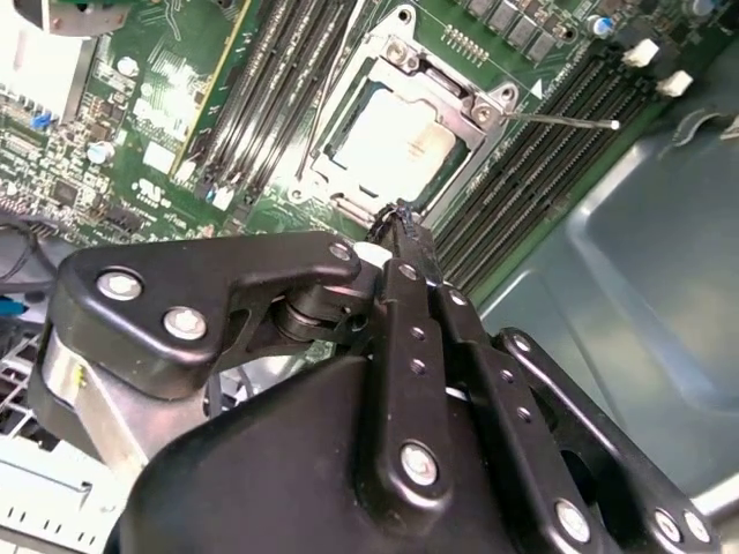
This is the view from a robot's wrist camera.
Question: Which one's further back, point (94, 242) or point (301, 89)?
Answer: Farther: point (94, 242)

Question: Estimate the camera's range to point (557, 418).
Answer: 10.9 cm or so.

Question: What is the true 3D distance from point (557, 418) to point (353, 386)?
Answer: That's roughly 5.5 cm.

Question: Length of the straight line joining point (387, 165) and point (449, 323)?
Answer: ~11.7 cm

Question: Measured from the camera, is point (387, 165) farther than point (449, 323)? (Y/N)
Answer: Y

